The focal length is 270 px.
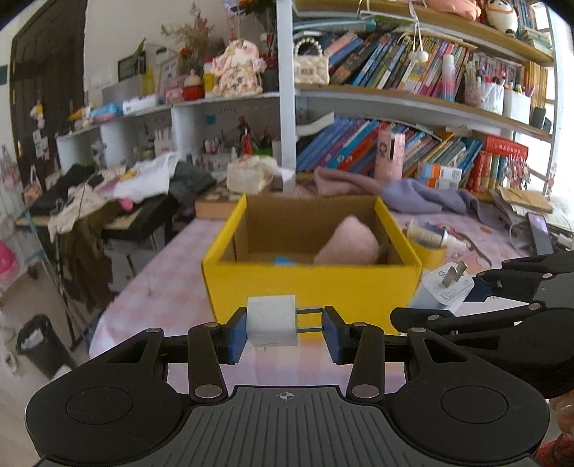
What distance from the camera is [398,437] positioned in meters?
0.042

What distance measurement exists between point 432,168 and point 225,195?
606 millimetres

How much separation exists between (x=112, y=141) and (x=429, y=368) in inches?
50.60

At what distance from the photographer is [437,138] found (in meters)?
0.717

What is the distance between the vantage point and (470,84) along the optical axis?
56.4 centimetres

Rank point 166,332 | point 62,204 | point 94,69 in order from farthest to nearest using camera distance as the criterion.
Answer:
point 94,69 > point 62,204 > point 166,332

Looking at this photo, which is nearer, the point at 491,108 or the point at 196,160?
the point at 491,108

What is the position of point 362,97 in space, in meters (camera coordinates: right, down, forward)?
(0.235, -0.475, 0.726)

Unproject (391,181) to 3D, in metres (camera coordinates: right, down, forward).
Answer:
(0.279, -0.179, 0.674)

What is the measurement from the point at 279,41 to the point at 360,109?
1.327 ft

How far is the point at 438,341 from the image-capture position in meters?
0.079

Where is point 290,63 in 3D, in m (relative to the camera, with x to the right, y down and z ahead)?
(0.005, -0.508, 0.611)

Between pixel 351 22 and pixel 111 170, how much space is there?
911 millimetres

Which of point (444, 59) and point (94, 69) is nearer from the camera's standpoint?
point (444, 59)

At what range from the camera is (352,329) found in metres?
0.101

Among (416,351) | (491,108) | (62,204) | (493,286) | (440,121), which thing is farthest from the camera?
(440,121)

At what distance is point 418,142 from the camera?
0.733 meters

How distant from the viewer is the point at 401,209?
664mm

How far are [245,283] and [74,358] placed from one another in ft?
4.692

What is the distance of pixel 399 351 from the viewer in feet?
0.286

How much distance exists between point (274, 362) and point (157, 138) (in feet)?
3.179

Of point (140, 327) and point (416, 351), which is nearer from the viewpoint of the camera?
point (416, 351)

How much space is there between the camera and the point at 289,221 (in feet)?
1.546
